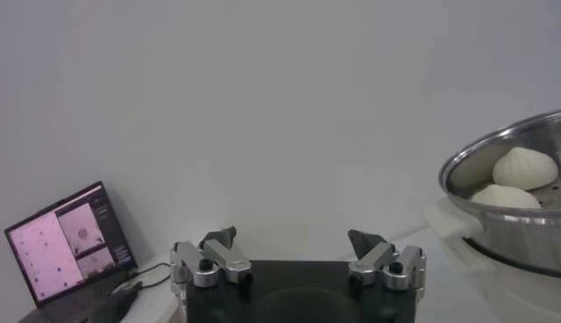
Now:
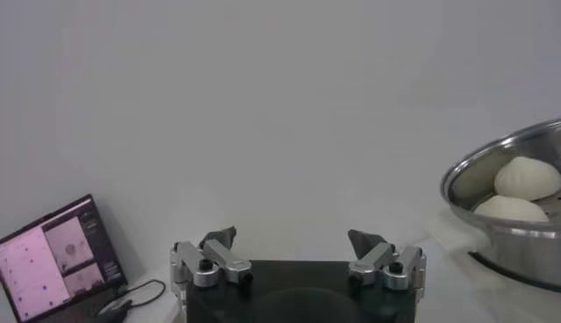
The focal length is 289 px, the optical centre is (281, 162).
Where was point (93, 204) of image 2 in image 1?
[103, 190]
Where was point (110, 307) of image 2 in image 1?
[121, 288]
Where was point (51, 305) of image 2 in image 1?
[65, 285]
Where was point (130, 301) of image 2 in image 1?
[140, 282]
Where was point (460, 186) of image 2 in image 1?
[459, 176]
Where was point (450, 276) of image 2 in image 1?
[448, 263]
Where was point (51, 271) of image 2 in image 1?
[64, 254]
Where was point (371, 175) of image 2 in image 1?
[373, 164]
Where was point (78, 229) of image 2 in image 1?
[90, 214]
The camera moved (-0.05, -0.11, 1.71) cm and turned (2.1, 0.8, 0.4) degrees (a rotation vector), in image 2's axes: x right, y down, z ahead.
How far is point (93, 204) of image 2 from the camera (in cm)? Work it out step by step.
Match in image 1: (103, 190)
Lens distortion: small
Without the rotation = (103, 190) rotated by (-2.1, -0.8, -0.4) degrees = (97, 202)
Disparity in x = 97 − 93 = 4 px, too small to triangulate
Depth ≈ 72.9 cm
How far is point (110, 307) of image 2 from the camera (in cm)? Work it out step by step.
Match in image 1: (121, 288)
Lens distortion: small
Without the rotation = (121, 288) rotated by (-2.1, -0.8, -0.4) degrees = (114, 303)
Disparity in x = 114 − 110 = 4 px, too small to triangulate
Depth ≈ 60.7 cm
